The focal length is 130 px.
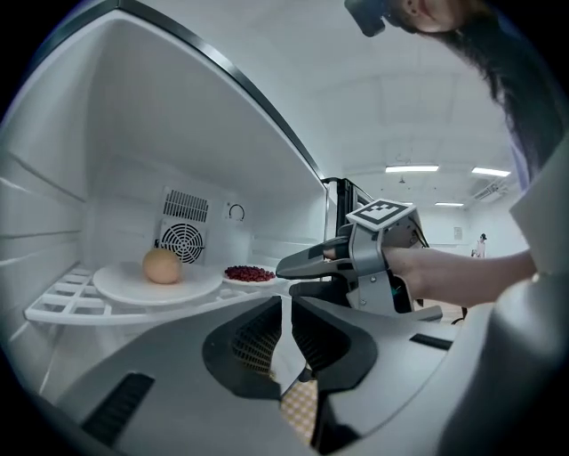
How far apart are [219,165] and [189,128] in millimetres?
83

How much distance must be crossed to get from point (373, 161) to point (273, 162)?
4.262 metres

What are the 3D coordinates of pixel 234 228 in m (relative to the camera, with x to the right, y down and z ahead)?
(-0.132, -0.001, 0.328)

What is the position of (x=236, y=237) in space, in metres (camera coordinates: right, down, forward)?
(-0.129, 0.022, 0.333)

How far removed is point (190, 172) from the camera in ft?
0.688

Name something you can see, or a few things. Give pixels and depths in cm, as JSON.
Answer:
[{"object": "fan grille", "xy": [182, 240], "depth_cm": 21.6}]

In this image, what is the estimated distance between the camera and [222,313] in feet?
0.237

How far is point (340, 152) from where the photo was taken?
3.186 metres

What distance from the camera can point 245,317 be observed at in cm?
6.9

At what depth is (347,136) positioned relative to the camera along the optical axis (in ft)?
8.687

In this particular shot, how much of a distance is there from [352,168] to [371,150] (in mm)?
896

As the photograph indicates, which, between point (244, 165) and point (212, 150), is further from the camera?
point (244, 165)

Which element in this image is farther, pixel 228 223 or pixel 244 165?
pixel 228 223

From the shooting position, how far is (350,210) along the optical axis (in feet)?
0.834

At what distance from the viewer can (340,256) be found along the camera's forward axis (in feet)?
0.449

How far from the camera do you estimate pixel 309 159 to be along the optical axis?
0.660 feet

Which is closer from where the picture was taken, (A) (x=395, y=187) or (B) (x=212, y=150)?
(B) (x=212, y=150)

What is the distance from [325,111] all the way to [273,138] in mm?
3142
